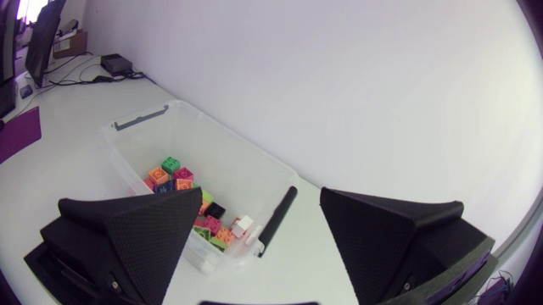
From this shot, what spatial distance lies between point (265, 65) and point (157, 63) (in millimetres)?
539

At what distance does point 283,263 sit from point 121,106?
69.2 centimetres

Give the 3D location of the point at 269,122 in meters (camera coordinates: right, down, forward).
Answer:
(0.017, -0.063, 0.586)

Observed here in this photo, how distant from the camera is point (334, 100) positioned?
476 mm

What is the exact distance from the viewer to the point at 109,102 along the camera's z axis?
526mm

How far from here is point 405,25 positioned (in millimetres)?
311

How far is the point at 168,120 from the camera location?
13.80 inches

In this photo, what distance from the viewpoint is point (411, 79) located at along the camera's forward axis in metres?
0.358

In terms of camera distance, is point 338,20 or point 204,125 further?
point 338,20

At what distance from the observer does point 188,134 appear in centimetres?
36.1

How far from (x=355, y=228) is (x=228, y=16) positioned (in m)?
0.637

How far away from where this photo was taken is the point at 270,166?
0.310 meters

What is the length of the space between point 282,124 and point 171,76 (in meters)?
0.509

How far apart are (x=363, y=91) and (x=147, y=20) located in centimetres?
95.8

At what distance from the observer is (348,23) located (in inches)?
15.00

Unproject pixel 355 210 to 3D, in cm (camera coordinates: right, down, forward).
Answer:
(3.5, 2.6, 6.5)

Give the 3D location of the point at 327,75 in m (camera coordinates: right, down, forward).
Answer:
(0.164, -0.174, 0.461)

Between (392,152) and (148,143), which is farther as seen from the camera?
(392,152)

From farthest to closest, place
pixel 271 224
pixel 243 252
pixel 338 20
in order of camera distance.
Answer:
pixel 338 20, pixel 271 224, pixel 243 252

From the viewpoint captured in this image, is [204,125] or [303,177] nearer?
[204,125]

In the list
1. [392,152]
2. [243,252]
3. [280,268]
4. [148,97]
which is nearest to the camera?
[243,252]

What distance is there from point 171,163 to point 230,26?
17.38 inches

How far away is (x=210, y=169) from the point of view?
1.192ft
